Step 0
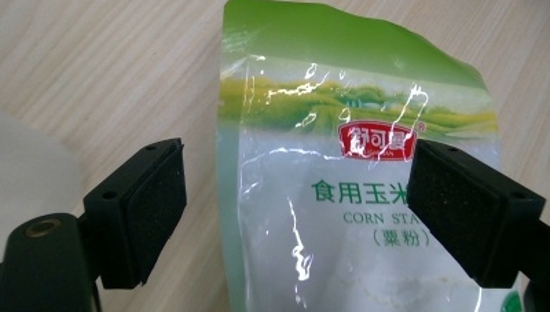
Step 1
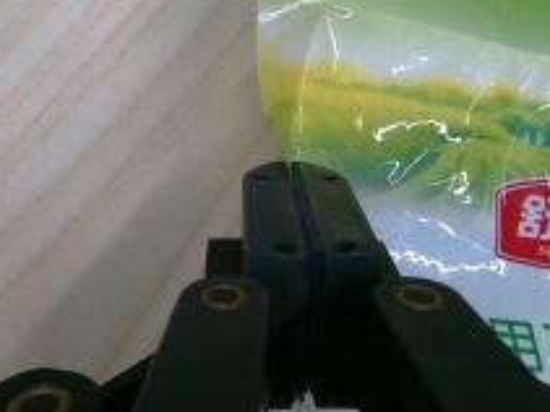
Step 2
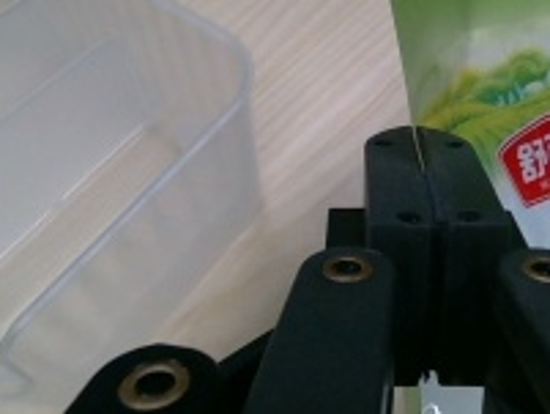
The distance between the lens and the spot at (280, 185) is 0.29 m.
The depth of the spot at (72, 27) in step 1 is 0.13 m.
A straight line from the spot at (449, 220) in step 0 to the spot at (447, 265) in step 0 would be 0.06 m long.
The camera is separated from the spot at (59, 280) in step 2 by 0.18 m.
